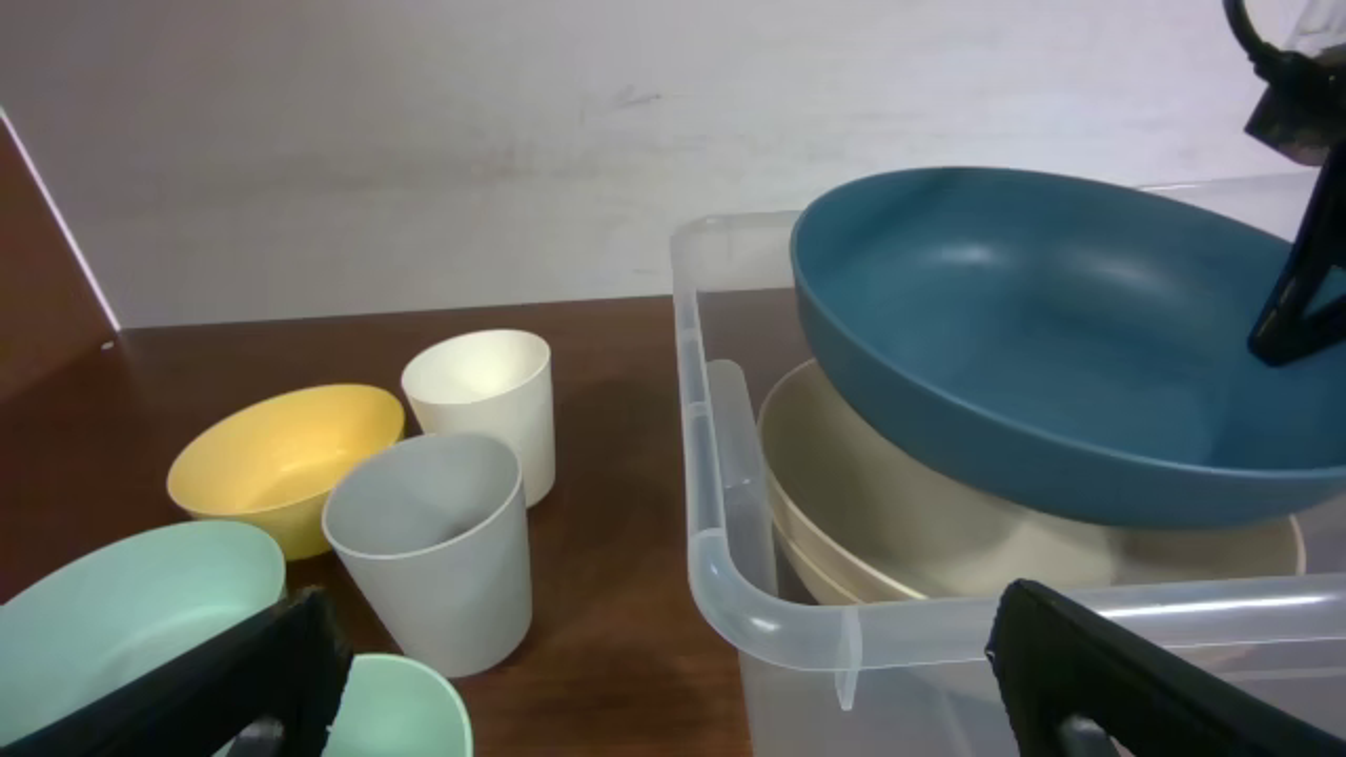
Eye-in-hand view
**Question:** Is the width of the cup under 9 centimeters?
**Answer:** yes

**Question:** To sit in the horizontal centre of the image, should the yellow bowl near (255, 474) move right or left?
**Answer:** right

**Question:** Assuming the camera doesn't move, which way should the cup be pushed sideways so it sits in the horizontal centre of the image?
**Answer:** right

